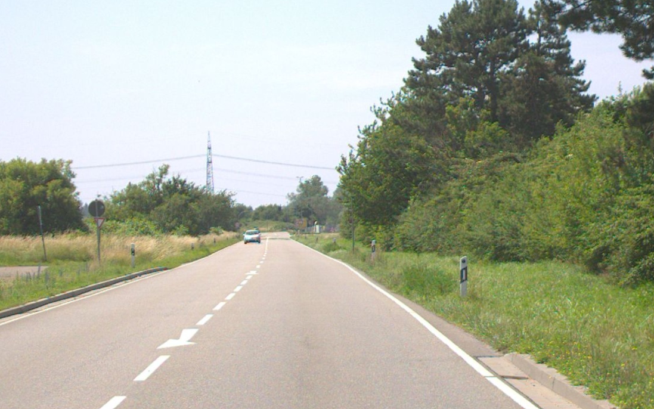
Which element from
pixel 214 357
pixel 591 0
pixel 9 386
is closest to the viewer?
pixel 9 386

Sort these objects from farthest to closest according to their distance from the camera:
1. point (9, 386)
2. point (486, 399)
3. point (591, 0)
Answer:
point (591, 0) → point (9, 386) → point (486, 399)

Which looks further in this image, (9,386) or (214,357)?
(214,357)

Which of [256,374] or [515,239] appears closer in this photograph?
[256,374]

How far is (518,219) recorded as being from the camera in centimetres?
6572

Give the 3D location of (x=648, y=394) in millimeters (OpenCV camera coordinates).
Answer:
(2571, 1510, 16261)

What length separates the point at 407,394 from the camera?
19.0 metres

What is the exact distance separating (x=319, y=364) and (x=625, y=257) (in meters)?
25.5

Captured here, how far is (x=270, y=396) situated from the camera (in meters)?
19.0

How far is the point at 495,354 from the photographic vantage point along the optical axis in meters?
24.6

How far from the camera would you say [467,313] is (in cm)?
3391

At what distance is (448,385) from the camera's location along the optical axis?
66.1 feet

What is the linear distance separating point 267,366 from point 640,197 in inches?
836

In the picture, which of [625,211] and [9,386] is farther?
[625,211]

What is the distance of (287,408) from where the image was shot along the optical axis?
17474 mm

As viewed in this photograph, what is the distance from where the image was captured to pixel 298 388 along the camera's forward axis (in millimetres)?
19741

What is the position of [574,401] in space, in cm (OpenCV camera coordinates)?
(220, 174, 1813)

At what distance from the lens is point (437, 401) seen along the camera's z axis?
18141 mm

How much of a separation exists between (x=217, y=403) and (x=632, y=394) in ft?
12.4

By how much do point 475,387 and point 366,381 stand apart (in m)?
1.41

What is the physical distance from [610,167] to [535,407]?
3275 cm

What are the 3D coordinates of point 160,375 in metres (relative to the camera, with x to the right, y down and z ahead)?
(-1.74, 1.78, 21.39)

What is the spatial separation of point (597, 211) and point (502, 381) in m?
29.1
